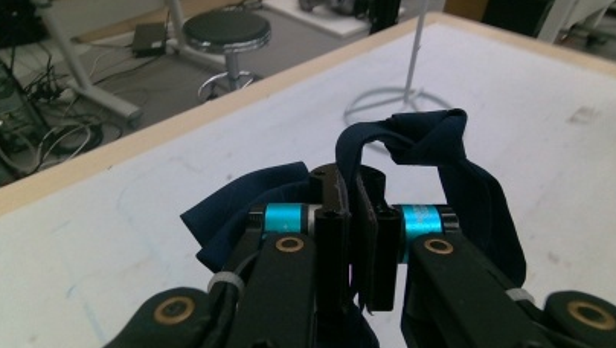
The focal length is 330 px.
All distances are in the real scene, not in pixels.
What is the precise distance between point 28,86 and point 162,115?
2.276 ft

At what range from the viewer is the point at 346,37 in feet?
7.20

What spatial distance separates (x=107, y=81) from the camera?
5.770 ft

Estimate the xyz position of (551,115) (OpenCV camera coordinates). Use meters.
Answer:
(0.297, -0.072, 0.397)

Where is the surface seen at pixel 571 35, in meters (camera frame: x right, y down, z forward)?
(1.798, -0.943, 2.226)

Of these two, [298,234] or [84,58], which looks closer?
[298,234]

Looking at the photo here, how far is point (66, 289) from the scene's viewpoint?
0.24m

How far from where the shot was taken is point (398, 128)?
114mm

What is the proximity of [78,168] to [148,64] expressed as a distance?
5.868 ft

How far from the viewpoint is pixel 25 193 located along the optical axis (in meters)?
0.33

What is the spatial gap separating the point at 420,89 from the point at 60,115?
5.481ft

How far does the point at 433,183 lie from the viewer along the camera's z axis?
1.035ft

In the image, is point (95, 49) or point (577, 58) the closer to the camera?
point (577, 58)

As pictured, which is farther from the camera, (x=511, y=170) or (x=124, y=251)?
(x=511, y=170)

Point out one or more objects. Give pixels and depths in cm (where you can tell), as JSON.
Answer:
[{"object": "white wire stand", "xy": [406, 90]}, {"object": "dark blue strap", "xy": [455, 170], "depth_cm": 11.3}]

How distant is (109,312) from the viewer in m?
0.23

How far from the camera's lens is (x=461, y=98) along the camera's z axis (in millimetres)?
426

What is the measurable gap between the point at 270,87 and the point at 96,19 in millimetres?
1509
